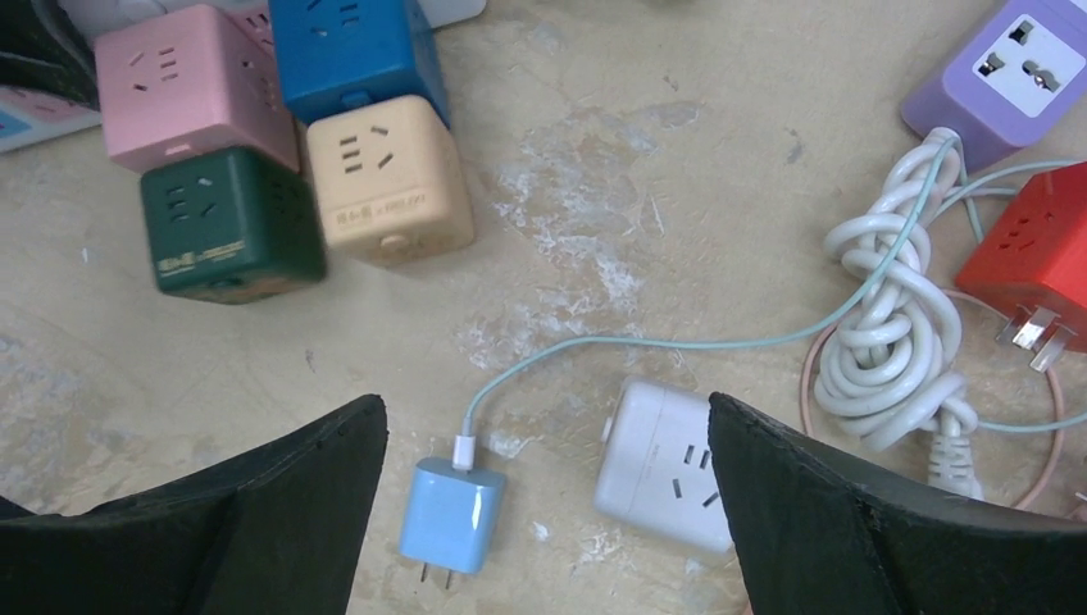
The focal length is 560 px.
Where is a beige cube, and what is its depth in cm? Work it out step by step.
Pixel: (394, 205)
Edges: (368, 107), (408, 261)
Size in pixels = √((408 − 368)² + (261 − 107)²) = 159 px
Real size ≈ 7.0 cm
Depth = focal length × real size ÷ size in pixels = 560 × 7.0 ÷ 159 = 24.7 cm
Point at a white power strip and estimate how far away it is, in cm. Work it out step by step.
Pixel: (658, 493)
Edges: (654, 532), (696, 395)
Size in pixels = √((696 − 654)² + (532 − 395)²) = 143 px
Real size ≈ 5.7 cm
Depth = focal length × real size ÷ size in pixels = 560 × 5.7 ÷ 143 = 22.3 cm
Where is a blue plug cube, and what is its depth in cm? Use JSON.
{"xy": [356, 50], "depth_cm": 23.1}
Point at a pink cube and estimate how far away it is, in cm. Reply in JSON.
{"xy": [186, 76], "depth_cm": 23.8}
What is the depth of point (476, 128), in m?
0.29
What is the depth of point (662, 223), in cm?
28.0
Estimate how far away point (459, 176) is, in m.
0.26
